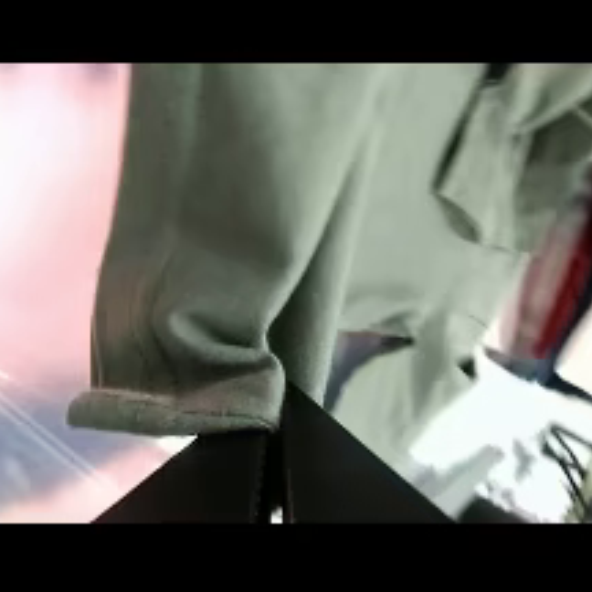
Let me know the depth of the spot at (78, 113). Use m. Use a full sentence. From the viewpoint of this photo, the spot at (78, 113) is 0.212 m away.
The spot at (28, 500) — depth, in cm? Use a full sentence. The spot at (28, 500) sits 25.7 cm from the camera.
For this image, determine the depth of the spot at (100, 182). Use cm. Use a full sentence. The spot at (100, 182) is at a depth of 22.9 cm.
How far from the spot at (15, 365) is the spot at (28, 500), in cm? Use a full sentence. Measured in 3D, the distance from the spot at (28, 500) to the spot at (15, 365) is 6.4 cm.
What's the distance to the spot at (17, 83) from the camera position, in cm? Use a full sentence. The estimated depth of the spot at (17, 83) from the camera is 19.3 cm.
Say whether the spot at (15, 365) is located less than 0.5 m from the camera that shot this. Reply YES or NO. YES
